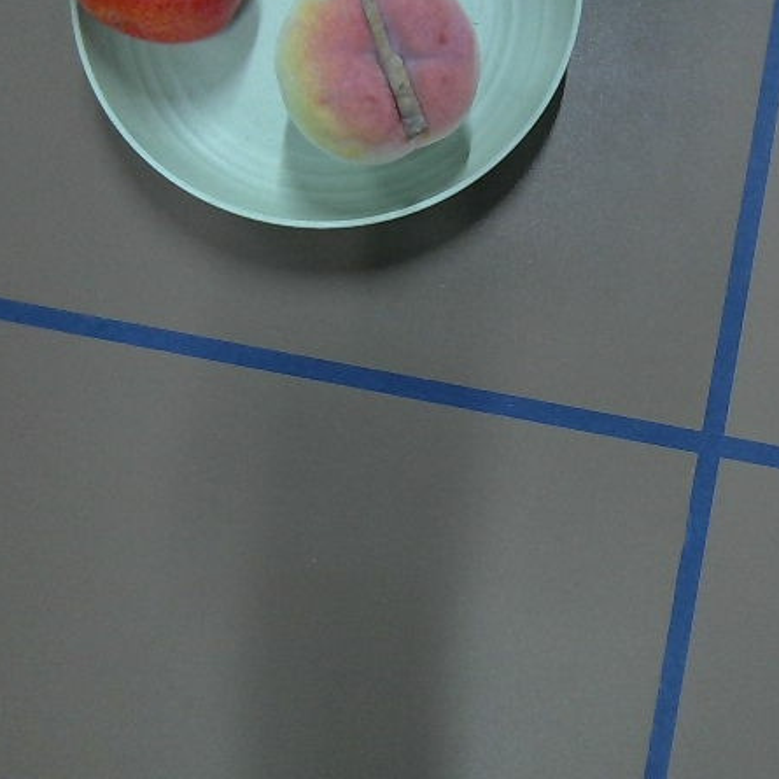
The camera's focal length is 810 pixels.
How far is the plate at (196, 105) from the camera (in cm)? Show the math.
True size ≈ 20.5 cm
Edge pixels: (91, 83), (559, 83)
Apparent size = 559 − 91 = 468 px
Distance = focal length × true size ÷ apparent size = 810 × 20.5 ÷ 468 = 35.5 cm
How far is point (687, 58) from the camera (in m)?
0.387
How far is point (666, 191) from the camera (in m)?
0.382
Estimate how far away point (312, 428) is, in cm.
37.2
